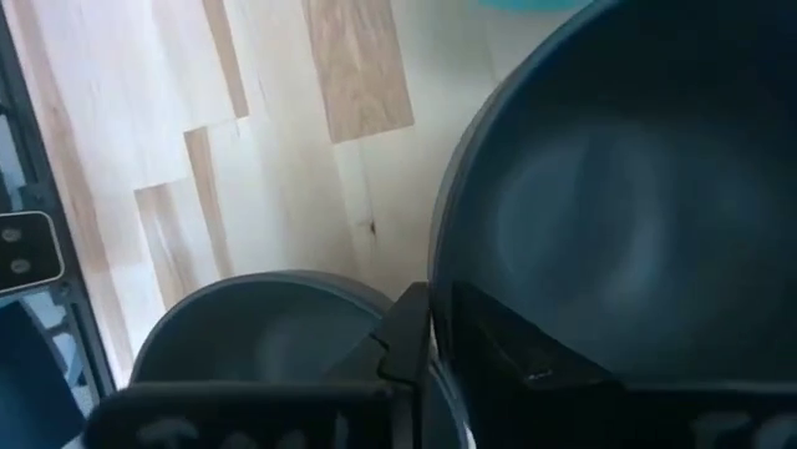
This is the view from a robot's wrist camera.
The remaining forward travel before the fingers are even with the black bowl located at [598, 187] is 3.1 centimetres.
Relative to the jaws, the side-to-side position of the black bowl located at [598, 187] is 5.4 centimetres right.
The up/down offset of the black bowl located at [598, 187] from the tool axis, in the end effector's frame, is 2.2 centimetres up.
